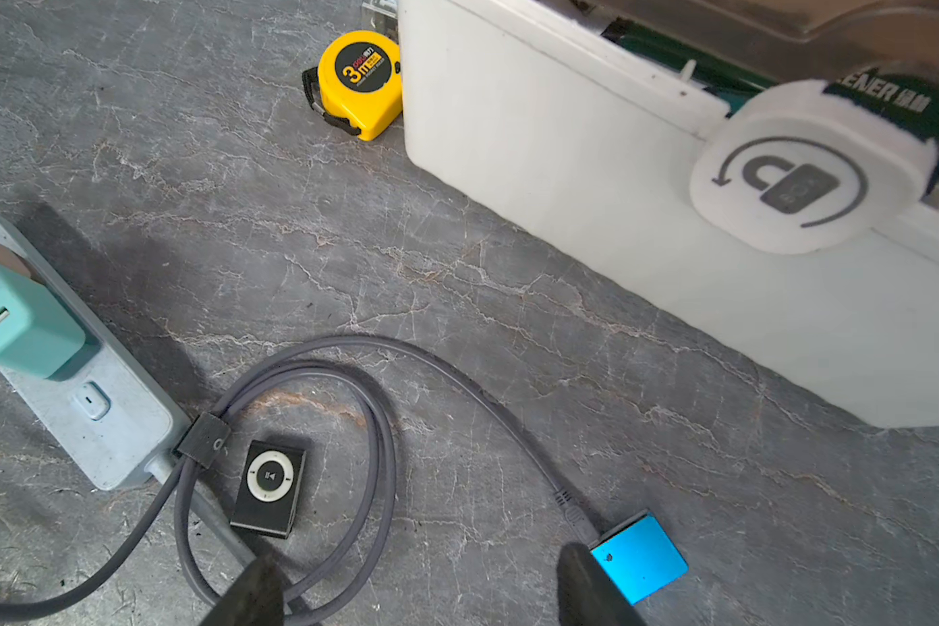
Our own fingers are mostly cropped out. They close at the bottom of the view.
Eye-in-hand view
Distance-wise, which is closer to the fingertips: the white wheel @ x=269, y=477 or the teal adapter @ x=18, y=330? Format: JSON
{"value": "white wheel"}
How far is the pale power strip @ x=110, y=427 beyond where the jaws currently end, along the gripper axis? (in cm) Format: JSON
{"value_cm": 11.1}
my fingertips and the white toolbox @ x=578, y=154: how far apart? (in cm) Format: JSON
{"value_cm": 17.1}
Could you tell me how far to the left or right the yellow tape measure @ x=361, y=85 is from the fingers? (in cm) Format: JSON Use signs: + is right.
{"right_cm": -3.3}
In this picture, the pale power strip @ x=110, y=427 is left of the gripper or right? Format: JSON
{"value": "left"}
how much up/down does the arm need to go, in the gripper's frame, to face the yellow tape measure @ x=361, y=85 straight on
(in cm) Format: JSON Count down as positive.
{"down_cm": -9.2}
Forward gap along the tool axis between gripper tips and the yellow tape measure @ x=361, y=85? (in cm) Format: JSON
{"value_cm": 24.7}
